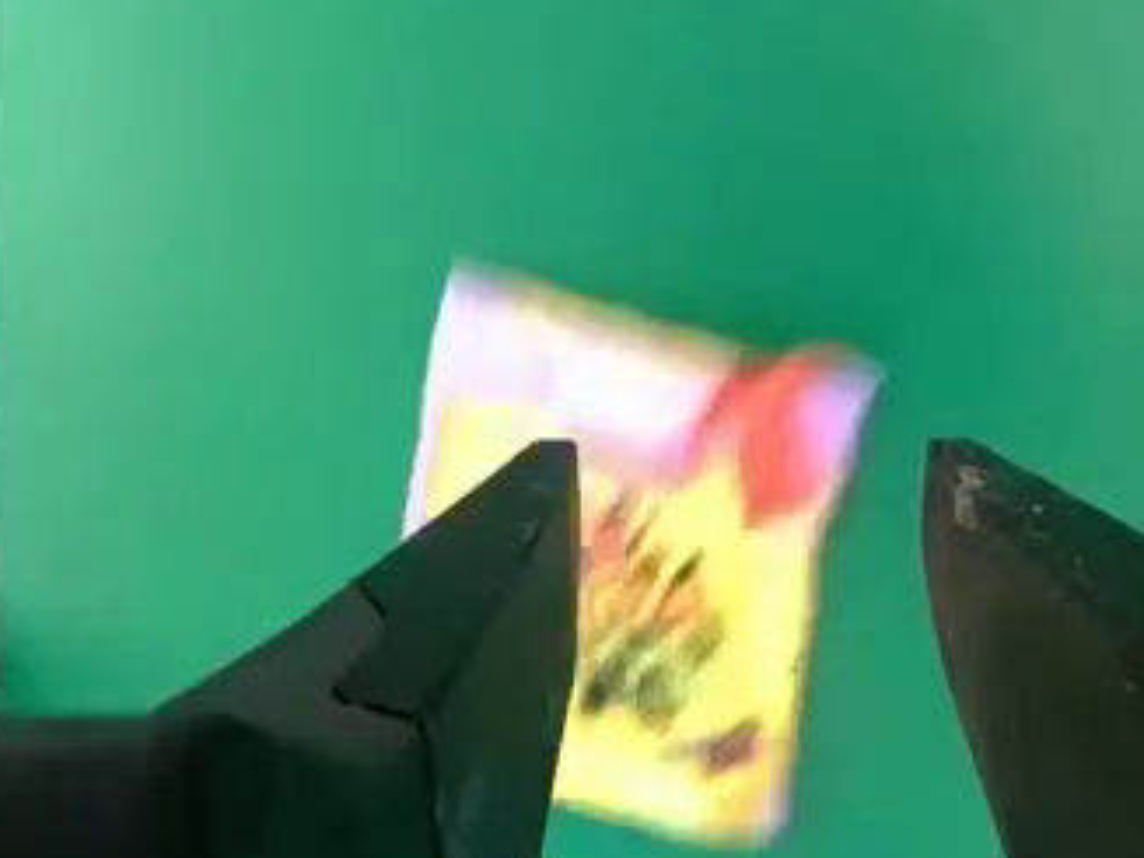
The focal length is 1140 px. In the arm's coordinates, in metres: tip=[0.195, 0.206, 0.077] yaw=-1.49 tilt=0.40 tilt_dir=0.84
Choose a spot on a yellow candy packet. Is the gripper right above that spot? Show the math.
Yellow candy packet: at (648, 597)
Spot straight below the gripper: (848, 387)
Offset right in the picture ≈ -0.031 m
Offset up in the picture ≈ -0.036 m
Picture right, in the arm's axes = (cos(yaw), sin(yaw)) = (cos(-1.49), sin(-1.49)) = (0.081, -0.997)
Picture up, in the arm's axes = (-sin(yaw), cos(yaw)) = (0.997, 0.081)
Move = offset right * picture right + offset up * picture up = -0.031 * (0.081, -0.997) + (-0.036) * (0.997, 0.081) = (-0.038, 0.028) m
Target = tip + move = (0.195, 0.206) + (-0.038, 0.028) = (0.157, 0.234) m
Length of the move = sqrt((-0.038)^2 + 0.028^2) = 0.047 m
Lined up (within 0.02 m)? 0.047 >= 0.02, so no
